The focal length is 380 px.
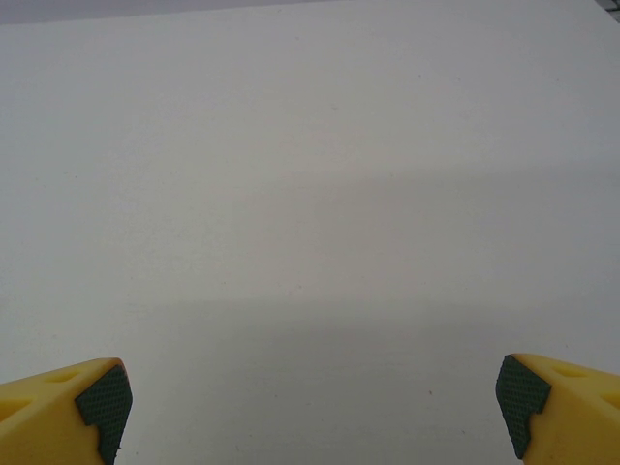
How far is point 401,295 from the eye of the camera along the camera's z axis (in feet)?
0.529

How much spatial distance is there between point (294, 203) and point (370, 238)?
0.045m

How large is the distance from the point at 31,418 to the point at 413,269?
14.0cm

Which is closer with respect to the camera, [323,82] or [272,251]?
[272,251]

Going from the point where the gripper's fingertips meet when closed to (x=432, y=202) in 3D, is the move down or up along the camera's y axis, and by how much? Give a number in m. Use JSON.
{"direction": "up", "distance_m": 0.050}

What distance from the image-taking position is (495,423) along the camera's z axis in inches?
5.11

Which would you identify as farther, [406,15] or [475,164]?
[406,15]

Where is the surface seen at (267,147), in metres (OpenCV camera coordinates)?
(-0.026, -0.050, 0.226)

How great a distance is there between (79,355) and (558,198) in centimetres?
23.1

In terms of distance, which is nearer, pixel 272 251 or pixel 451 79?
pixel 272 251

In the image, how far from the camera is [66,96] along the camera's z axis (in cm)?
27.9

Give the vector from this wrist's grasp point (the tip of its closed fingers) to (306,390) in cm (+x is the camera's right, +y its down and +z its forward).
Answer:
(-0.3, 2.4, 4.7)

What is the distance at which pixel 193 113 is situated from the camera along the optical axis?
0.831 ft

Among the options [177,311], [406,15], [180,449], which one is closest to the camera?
[180,449]

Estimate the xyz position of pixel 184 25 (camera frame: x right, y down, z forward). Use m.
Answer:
(-0.115, -0.185, 0.337)

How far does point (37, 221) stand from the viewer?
0.204 meters

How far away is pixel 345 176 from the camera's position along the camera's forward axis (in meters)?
0.206

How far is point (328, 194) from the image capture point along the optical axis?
0.199 metres

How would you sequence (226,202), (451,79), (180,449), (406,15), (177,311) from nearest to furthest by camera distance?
(180,449)
(177,311)
(226,202)
(451,79)
(406,15)

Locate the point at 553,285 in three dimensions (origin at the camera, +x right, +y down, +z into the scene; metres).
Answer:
(0.102, 0.023, 0.159)

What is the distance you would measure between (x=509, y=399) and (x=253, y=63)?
0.275 meters

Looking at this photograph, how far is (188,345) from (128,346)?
0.085ft

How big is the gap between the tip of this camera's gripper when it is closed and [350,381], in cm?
5.4

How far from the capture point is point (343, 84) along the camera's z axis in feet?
0.854

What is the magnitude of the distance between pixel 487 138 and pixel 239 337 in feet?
0.567

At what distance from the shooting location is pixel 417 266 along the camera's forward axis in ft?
0.554

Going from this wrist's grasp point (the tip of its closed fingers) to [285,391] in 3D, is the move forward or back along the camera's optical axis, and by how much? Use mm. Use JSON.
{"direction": "forward", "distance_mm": 48}
